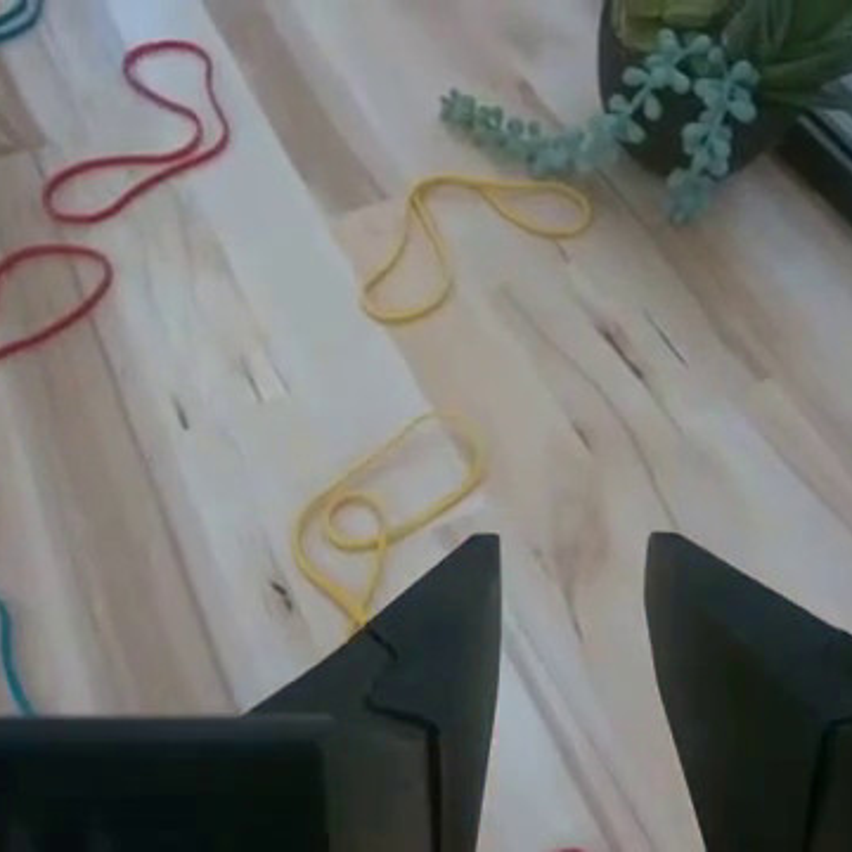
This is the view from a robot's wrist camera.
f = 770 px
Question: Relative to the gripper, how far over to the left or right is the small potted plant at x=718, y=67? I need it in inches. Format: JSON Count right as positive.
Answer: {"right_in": 2.9}

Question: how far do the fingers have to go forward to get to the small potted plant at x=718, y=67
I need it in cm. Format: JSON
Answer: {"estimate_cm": 23.7}

